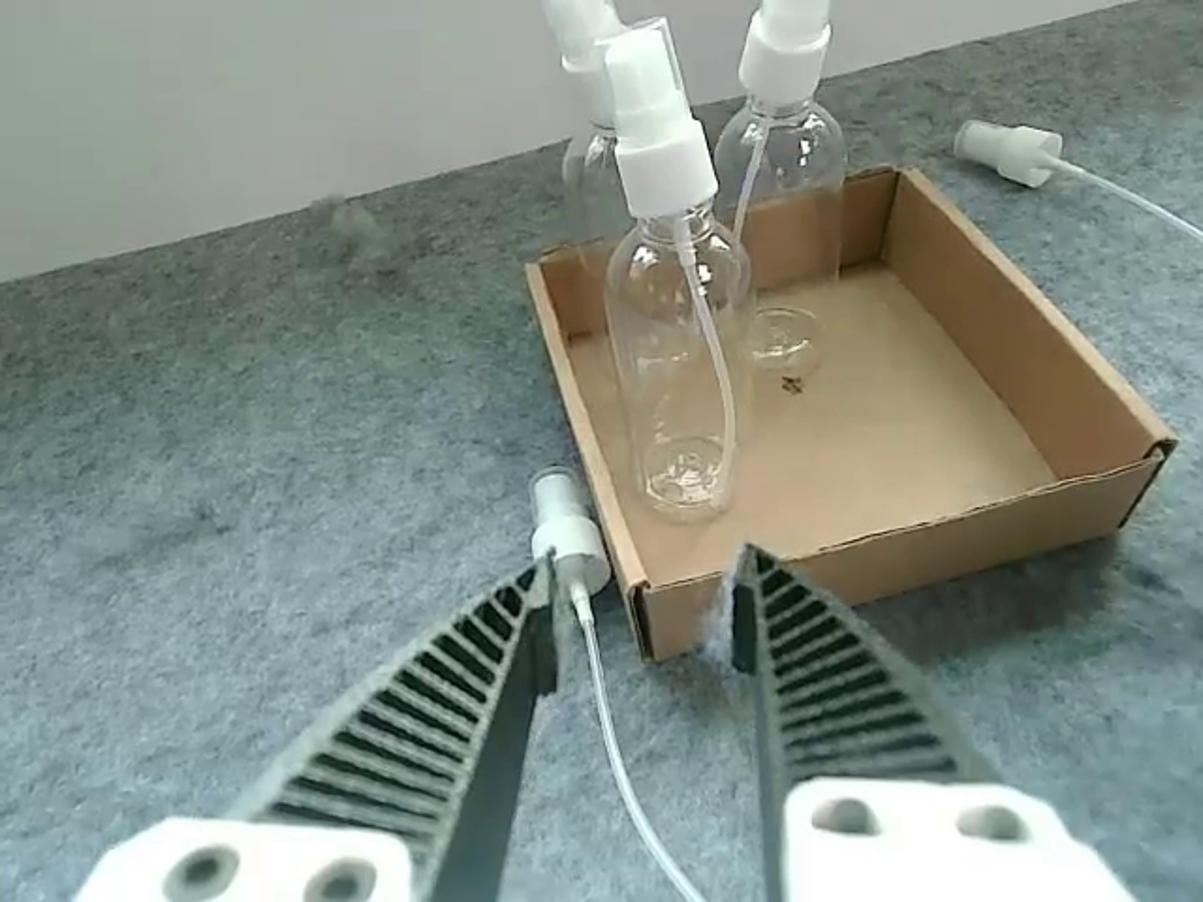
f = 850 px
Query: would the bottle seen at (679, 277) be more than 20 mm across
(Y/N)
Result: Y
